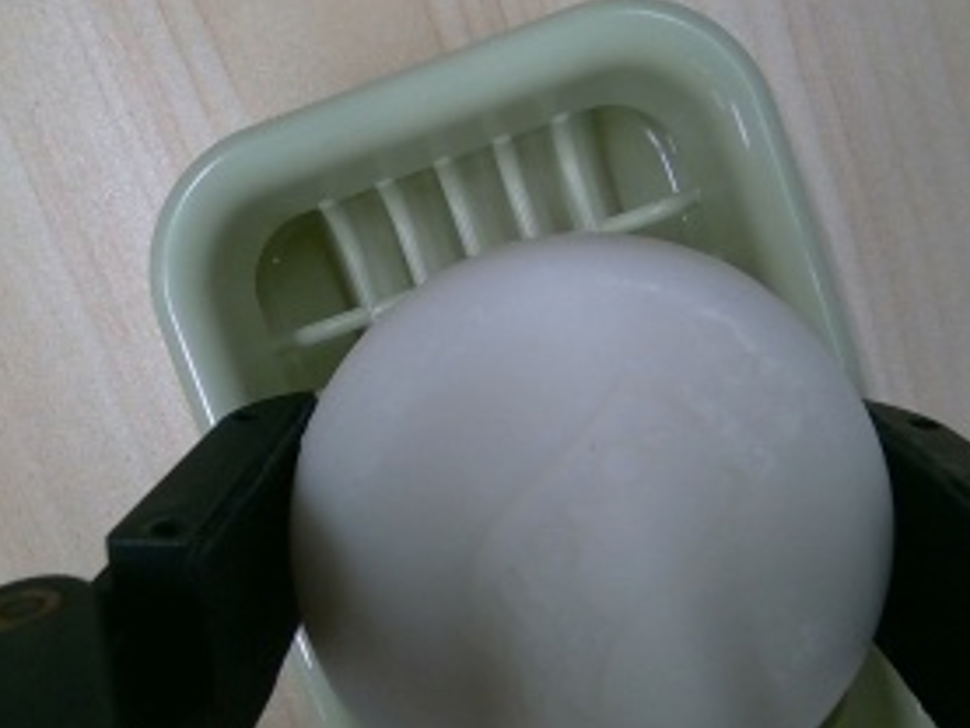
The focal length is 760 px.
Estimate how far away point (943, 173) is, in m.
0.13
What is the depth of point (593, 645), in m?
0.07
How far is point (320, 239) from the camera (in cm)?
12.0
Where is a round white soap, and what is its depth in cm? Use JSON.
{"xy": [593, 498], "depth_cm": 6.9}
